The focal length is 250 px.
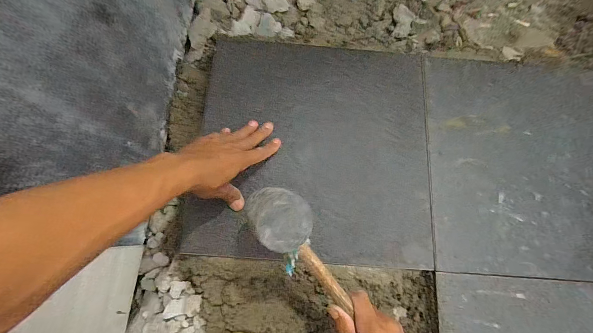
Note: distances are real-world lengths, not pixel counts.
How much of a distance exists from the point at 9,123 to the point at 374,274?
0.456 meters

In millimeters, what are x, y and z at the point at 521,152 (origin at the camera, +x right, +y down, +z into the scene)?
(395, -24, 445)

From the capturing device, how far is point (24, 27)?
21.7 cm

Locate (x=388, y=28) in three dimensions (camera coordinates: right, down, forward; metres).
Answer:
(0.216, -0.325, 0.593)

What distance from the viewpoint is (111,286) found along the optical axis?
35.8 centimetres

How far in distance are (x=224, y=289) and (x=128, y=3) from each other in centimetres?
44.1

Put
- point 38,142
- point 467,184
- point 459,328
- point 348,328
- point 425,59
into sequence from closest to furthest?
point 38,142 → point 348,328 → point 459,328 → point 467,184 → point 425,59

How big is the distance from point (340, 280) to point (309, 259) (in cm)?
14.0

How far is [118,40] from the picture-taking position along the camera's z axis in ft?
1.092

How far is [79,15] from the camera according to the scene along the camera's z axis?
0.273 meters

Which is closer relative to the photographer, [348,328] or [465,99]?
[348,328]

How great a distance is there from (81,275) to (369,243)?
0.390m

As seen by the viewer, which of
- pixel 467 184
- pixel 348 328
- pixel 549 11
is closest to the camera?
pixel 348 328

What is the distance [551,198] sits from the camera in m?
0.425

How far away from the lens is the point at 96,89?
301mm

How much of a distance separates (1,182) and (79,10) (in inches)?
7.57

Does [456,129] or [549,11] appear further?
[549,11]

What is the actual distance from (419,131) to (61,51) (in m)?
0.499

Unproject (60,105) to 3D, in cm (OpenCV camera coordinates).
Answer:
(-23.9, -6.2, 25.7)

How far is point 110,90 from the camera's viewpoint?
324 mm

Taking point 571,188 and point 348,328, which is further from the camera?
point 571,188

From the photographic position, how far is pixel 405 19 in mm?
591

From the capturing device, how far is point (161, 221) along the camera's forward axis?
1.484 ft
